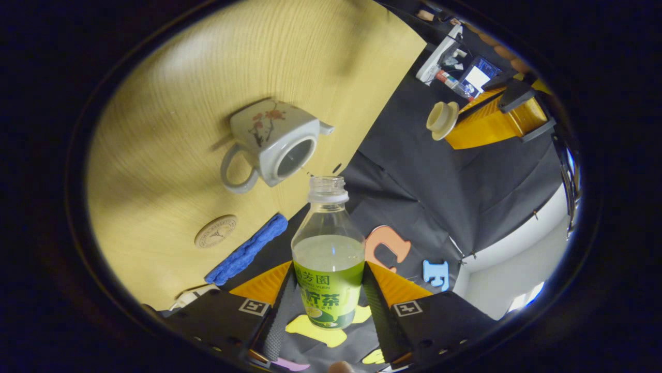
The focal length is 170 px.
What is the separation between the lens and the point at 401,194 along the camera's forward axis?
1.034 m

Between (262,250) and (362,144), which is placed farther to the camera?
(362,144)

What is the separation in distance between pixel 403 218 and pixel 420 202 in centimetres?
25.2

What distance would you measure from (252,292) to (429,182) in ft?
3.657

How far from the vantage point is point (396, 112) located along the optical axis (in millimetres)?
828

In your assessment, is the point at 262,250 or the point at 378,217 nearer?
the point at 262,250

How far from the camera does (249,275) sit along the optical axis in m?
0.491

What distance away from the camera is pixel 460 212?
94.9 centimetres

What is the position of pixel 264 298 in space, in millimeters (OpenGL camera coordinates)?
(-42, -74, -75)

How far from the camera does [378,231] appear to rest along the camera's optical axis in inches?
32.17

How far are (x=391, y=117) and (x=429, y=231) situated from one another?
0.895 metres

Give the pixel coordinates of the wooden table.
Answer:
[170,77]

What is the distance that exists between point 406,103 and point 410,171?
0.502m

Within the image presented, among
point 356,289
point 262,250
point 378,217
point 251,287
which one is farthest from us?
point 378,217

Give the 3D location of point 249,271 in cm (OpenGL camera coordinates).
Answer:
(-31.4, -34.7, -50.0)

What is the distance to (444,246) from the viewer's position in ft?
3.401

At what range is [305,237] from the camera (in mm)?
118

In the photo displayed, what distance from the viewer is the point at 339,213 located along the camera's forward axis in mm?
124
